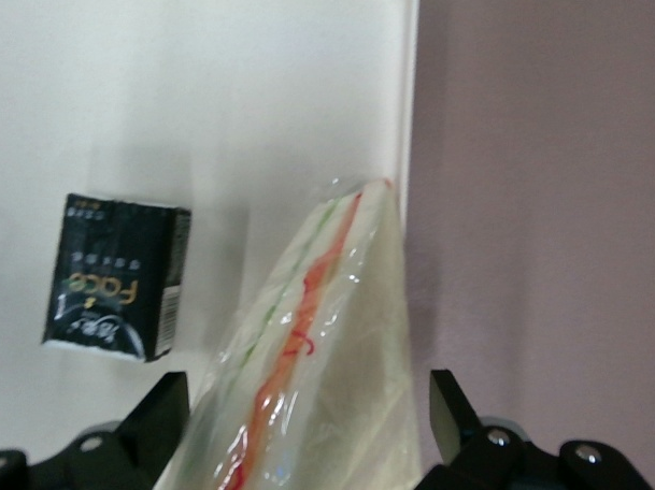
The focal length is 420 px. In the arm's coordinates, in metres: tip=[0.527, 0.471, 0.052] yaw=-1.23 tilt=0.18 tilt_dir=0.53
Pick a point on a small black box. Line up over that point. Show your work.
Small black box: pixel (116, 280)
Where the gripper would land: (313, 374)
Error right in the picture: about -0.094 m
Error up in the picture: about 0.034 m
Picture right, in the arm's axes = (cos(yaw), sin(yaw)) = (cos(-1.23), sin(-1.23)) = (0.334, -0.942)
Picture up, in the arm's axes = (-sin(yaw), cos(yaw)) = (0.942, 0.334)
Move = error right * picture right + error up * picture up = -0.094 * (0.334, -0.942) + 0.034 * (0.942, 0.334) = (0.001, 0.100) m
Target = tip + move = (0.527, 0.471) + (0.001, 0.100) = (0.528, 0.571) m
Length of the move = sqrt(0.001^2 + 0.100^2) = 0.100 m
Lined up before moving (within 0.02 m)? 0.100 >= 0.02, so no
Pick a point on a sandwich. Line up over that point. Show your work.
Sandwich: pixel (313, 350)
Where the gripper would land: (313, 374)
Error right in the picture: about 0.001 m
Error up in the picture: about 0.012 m
Picture right, in the arm's axes = (cos(yaw), sin(yaw)) = (cos(-1.23), sin(-1.23)) = (0.334, -0.942)
Picture up, in the arm's axes = (-sin(yaw), cos(yaw)) = (0.942, 0.334)
Move = error right * picture right + error up * picture up = 0.001 * (0.334, -0.942) + 0.012 * (0.942, 0.334) = (0.012, 0.003) m
Target = tip + move = (0.527, 0.471) + (0.012, 0.003) = (0.539, 0.474) m
Length of the move = sqrt(0.012^2 + 0.003^2) = 0.012 m
Lined up before moving (within 0.02 m)? 0.012 < 0.02, so yes
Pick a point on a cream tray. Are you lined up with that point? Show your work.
Cream tray: pixel (205, 103)
Where the gripper would land: (313, 374)
Error right in the picture: about -0.063 m
Error up in the picture: about 0.127 m
Picture right, in the arm's axes = (cos(yaw), sin(yaw)) = (cos(-1.23), sin(-1.23)) = (0.334, -0.942)
Picture up, in the arm's axes = (-sin(yaw), cos(yaw)) = (0.942, 0.334)
Move = error right * picture right + error up * picture up = -0.063 * (0.334, -0.942) + 0.127 * (0.942, 0.334) = (0.099, 0.102) m
Target = tip + move = (0.527, 0.471) + (0.099, 0.102) = (0.626, 0.573) m
Length of the move = sqrt(0.099^2 + 0.102^2) = 0.142 m
Lined up (within 0.02 m)? 0.142 >= 0.02, so no
